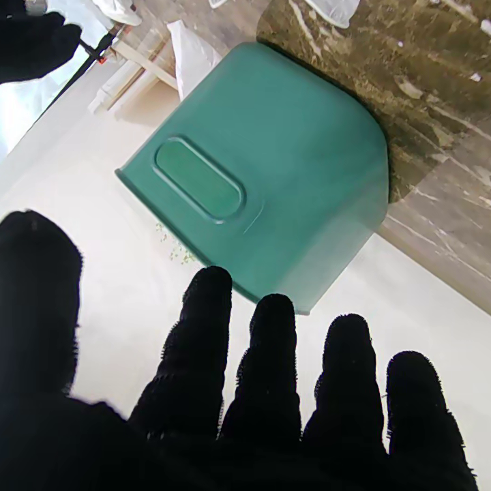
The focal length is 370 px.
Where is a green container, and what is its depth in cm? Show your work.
Location: (266, 178)
Edges: (197, 260), (338, 86)
Span in the image = sqrt((338 - 197)^2 + (260 - 86)^2) = 224 px
Real span: about 14.7 cm
Depth = focal length * real span / span in the image = 370 * 14.7 / 224 = 24.3 cm
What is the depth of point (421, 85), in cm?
18.6
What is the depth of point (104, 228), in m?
0.855
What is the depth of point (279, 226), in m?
0.245
